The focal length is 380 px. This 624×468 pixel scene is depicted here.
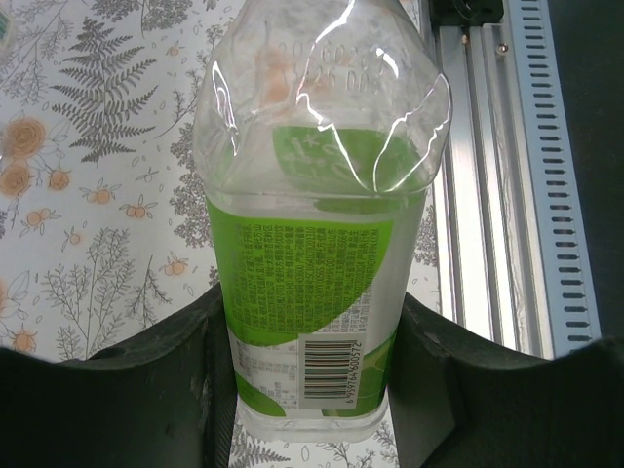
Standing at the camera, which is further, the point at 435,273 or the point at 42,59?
the point at 42,59

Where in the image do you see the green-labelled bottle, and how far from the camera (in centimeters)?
[312, 283], 8.6 centimeters

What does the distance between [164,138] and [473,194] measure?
28.1 cm

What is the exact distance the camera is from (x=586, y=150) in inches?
13.61

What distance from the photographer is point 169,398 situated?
2.85 inches

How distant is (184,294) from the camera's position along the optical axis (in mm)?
313

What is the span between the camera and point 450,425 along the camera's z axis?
0.065 m

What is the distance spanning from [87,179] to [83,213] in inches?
1.21

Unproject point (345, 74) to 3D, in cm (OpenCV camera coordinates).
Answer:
(0.8, -3.3, 7.8)

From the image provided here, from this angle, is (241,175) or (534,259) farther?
(534,259)

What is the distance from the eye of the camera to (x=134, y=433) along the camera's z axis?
0.062m

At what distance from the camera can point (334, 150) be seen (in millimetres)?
72

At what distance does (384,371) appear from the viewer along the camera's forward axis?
109 mm

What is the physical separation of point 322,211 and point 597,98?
411 millimetres

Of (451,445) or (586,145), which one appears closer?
(451,445)

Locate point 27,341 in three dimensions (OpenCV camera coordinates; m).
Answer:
(-0.225, 0.086, 0.303)

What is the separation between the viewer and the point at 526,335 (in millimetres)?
306

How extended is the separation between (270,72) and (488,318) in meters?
0.296

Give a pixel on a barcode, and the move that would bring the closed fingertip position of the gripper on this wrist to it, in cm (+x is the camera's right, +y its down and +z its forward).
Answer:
(331, 369), offset (0.5, 1.7, -4.7)
